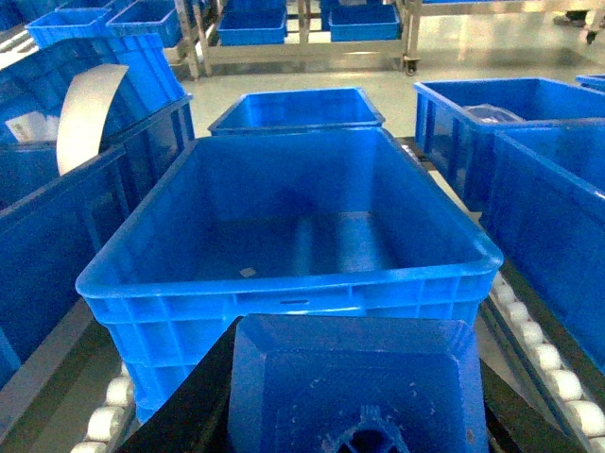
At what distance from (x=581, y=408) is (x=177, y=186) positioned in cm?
51.0

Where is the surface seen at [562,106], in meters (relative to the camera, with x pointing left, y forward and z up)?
(-0.613, 0.925, 0.322)

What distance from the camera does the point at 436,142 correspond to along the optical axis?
92.1 centimetres

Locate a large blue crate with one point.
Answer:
[283,284]

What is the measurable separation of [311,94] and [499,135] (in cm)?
58.3

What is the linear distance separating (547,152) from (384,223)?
0.288 meters

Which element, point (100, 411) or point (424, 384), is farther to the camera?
point (100, 411)

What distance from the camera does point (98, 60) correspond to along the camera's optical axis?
682 mm

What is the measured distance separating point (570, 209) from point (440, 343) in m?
0.452

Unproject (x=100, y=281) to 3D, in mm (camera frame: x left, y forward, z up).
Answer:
(161, 289, -34)

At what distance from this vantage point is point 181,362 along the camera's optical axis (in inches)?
12.04

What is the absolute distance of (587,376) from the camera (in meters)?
0.402

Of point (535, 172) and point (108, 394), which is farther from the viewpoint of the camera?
point (535, 172)

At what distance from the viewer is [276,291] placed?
26.5 cm

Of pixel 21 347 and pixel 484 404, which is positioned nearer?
pixel 484 404

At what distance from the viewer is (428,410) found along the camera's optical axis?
0.061m

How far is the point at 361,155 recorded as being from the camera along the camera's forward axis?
0.660 m

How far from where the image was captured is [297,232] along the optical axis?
26.17 inches
